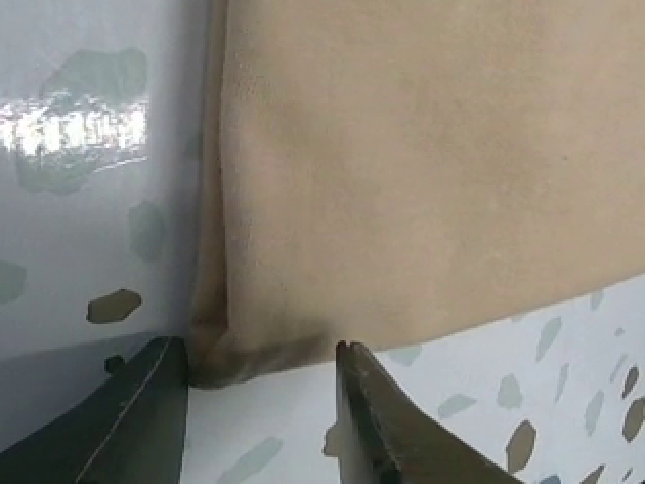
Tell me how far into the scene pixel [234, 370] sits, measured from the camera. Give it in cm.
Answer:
15.5 centimetres
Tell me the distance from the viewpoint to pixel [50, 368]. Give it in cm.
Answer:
13.6 centimetres
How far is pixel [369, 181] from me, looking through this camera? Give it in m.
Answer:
0.157 metres
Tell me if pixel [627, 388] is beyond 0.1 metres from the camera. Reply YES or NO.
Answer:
YES
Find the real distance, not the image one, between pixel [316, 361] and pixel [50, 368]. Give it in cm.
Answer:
5.7 centimetres
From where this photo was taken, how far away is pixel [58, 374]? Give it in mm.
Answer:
138 millimetres
